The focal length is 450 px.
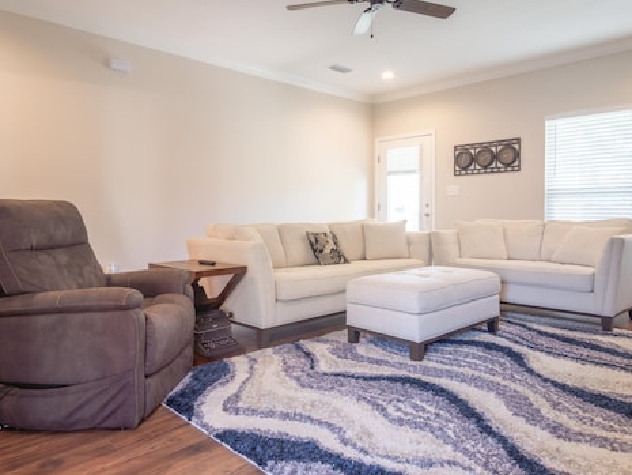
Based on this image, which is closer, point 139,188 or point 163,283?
point 163,283

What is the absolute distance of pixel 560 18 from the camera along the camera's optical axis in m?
4.07

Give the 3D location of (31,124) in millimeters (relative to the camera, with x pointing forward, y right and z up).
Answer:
(3758, -2359, 934)

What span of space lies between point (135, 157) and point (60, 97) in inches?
30.5

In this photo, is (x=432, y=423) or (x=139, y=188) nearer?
(x=432, y=423)

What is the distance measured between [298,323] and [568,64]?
13.8ft

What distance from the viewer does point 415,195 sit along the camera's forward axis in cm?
648

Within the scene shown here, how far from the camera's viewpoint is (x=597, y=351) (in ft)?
9.86

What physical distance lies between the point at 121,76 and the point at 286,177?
2.21 meters

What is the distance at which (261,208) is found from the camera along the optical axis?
5.50 metres

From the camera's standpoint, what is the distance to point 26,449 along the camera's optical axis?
1816mm

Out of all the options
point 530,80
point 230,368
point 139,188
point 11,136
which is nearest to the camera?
point 230,368

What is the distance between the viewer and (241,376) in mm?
2574

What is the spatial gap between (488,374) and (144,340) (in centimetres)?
188

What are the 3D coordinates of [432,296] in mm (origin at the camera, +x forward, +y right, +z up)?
(2888, 752, -378)

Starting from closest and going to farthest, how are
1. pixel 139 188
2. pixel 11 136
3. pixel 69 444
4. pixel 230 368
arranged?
pixel 69 444 < pixel 230 368 < pixel 11 136 < pixel 139 188

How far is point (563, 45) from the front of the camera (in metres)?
4.76

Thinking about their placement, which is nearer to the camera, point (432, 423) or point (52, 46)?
point (432, 423)

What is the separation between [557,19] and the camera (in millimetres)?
4094

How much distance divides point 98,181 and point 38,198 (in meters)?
0.52

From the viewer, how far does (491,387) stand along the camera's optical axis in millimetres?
2384

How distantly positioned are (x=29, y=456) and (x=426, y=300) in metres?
2.19

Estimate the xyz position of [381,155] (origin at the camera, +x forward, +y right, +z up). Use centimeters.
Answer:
(686, 99, 123)
